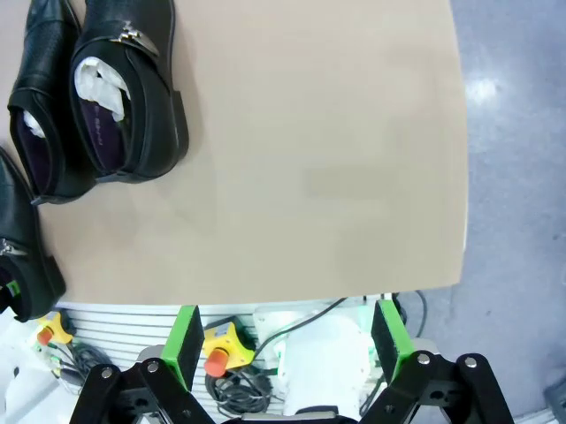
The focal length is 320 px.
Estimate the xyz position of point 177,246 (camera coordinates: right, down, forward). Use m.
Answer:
(-0.125, 0.032, 0.364)

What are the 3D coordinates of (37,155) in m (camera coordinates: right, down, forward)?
(-0.256, -0.067, 0.259)

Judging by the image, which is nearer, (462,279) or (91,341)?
(91,341)

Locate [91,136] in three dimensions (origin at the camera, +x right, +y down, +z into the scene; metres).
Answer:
(-0.168, -0.072, 0.239)

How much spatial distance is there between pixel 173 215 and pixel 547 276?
5.784 feet

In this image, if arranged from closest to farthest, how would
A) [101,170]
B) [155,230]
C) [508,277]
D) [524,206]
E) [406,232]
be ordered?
[101,170] → [406,232] → [155,230] → [524,206] → [508,277]

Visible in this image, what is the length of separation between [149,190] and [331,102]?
218mm

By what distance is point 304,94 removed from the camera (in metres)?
0.281

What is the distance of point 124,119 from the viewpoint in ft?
0.879

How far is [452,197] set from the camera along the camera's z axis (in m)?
0.300

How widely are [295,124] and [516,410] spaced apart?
2.768 metres

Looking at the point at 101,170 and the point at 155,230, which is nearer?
the point at 101,170

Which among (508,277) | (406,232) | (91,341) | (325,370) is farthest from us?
(508,277)

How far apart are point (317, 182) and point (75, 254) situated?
1.172 feet

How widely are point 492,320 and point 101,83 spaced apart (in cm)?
180.5

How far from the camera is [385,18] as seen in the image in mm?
242

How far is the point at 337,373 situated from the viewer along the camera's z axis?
1.409 ft

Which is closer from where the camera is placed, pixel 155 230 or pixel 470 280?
pixel 155 230

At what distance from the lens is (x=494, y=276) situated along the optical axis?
1.274m

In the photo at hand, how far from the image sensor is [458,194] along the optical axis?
29.7 centimetres

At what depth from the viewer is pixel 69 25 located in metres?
0.250

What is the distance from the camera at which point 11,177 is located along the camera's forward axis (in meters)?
0.336

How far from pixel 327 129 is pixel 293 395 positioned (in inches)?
13.92
